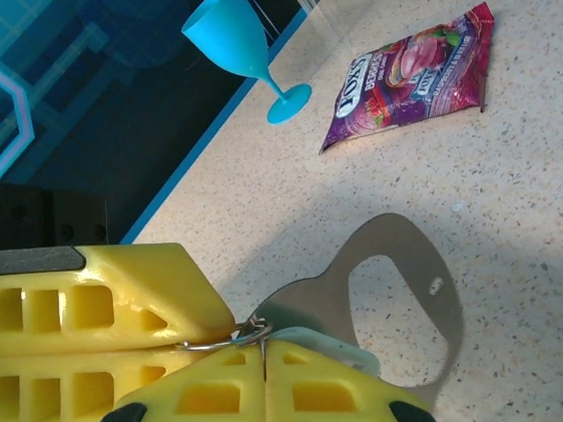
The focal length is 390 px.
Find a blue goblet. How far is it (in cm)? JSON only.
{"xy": [224, 26], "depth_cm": 44.2}
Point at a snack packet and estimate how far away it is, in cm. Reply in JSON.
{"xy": [427, 75], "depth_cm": 34.5}
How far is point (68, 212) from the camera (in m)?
0.146
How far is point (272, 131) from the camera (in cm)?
53.5
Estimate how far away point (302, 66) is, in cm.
60.1
